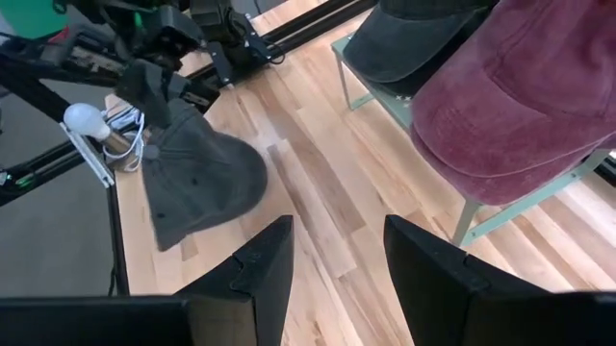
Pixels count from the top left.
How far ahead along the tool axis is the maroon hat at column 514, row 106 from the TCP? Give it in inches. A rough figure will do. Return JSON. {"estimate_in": 6}
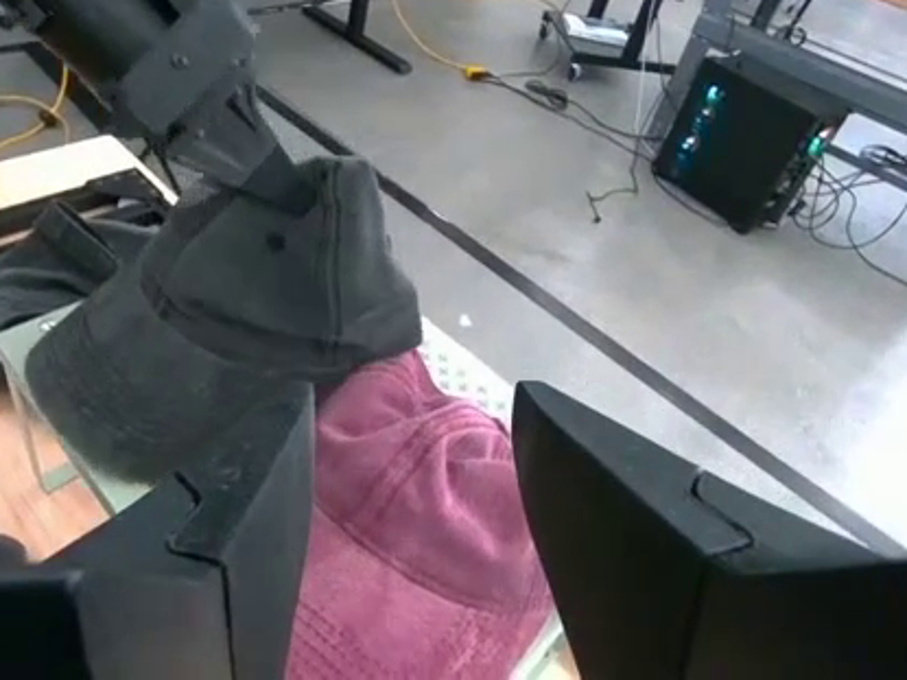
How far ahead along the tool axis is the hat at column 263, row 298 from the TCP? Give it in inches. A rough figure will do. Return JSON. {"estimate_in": 9}
